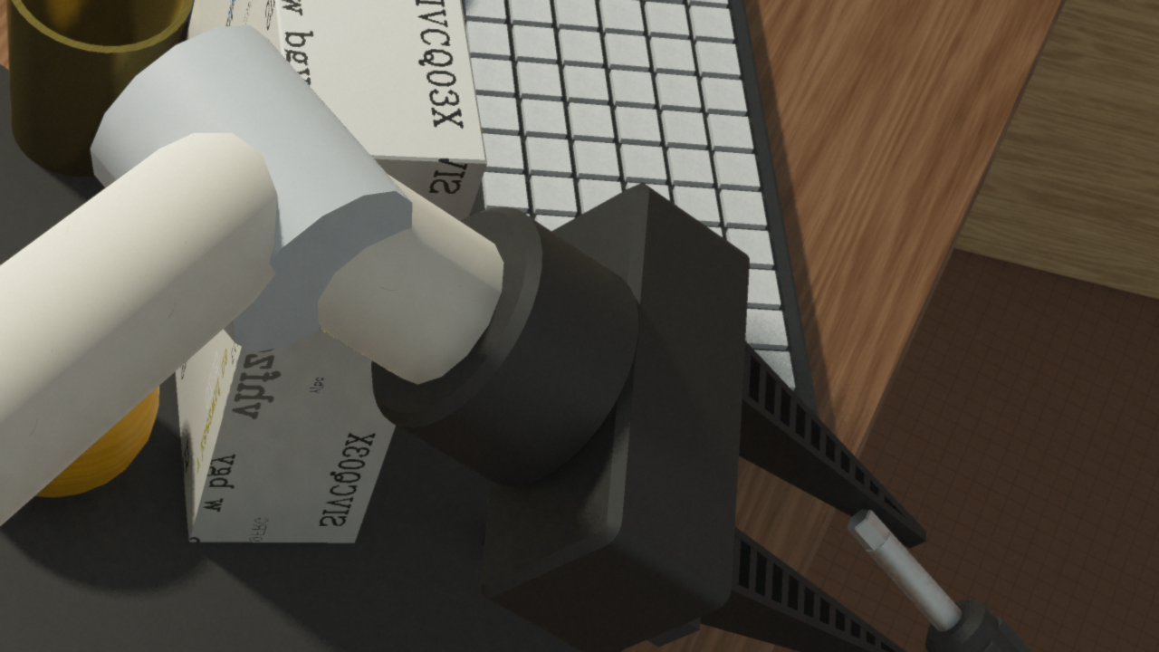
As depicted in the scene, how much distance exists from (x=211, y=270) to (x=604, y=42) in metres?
0.498

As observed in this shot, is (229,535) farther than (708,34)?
No

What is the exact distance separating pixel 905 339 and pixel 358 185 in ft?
1.469

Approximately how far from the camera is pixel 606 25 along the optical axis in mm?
1196

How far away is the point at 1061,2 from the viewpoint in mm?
1298

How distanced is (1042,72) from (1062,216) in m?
0.156

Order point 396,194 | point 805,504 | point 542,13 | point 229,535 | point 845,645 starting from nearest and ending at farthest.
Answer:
point 396,194, point 845,645, point 229,535, point 805,504, point 542,13

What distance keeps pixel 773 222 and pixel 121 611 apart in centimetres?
30.9

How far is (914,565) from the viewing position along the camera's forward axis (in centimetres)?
92.8

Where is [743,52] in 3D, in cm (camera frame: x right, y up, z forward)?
(6.7, 11.0, 121.0)

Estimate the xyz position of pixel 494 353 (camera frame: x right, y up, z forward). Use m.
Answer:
(-0.023, -0.007, 0.795)

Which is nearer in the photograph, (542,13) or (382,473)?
(382,473)

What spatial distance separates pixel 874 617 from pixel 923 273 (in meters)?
0.903

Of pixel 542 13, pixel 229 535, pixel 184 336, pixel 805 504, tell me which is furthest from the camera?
pixel 542 13

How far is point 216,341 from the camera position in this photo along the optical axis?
0.982 meters

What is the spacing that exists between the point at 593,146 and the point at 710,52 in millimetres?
76

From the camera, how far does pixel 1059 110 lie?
2142 millimetres

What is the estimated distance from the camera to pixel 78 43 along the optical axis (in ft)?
3.407

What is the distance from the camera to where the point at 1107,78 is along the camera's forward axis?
2.112 m

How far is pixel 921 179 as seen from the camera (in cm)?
121.5

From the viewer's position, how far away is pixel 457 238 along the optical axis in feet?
2.630

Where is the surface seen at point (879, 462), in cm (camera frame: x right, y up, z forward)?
(21.5, -9.7, 213.8)

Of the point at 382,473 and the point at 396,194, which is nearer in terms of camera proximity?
the point at 396,194
